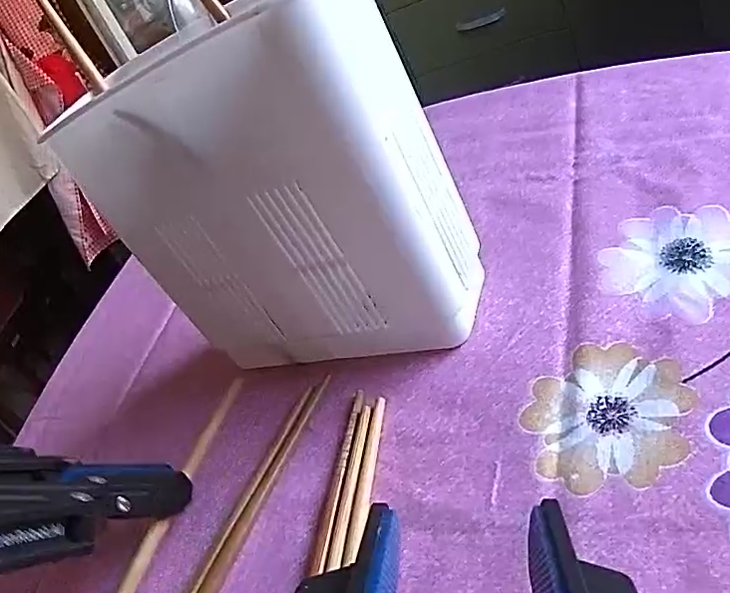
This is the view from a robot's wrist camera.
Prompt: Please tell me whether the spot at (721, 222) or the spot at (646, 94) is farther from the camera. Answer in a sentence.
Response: Seen from the camera, of the spot at (721, 222) and the spot at (646, 94) the further one is the spot at (646, 94).

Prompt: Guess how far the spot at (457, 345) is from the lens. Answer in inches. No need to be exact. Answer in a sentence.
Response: From where the picture was taken, the spot at (457, 345) is about 10 in away.

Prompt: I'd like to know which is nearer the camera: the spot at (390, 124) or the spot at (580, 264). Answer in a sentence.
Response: In this photo, of the spot at (390, 124) and the spot at (580, 264), the one closer to the camera is the spot at (390, 124).

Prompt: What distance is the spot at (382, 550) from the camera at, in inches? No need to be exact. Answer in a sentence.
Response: Along the camera's viewing axis, the spot at (382, 550) is 4 in out.

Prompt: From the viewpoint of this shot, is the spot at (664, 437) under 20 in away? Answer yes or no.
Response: Yes.

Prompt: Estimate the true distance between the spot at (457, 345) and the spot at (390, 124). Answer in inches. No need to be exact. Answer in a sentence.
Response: Between the spot at (457, 345) and the spot at (390, 124), the distance is 4 in.

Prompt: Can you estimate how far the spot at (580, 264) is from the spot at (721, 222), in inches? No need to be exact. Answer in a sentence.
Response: Between the spot at (721, 222) and the spot at (580, 264), the distance is 3 in.

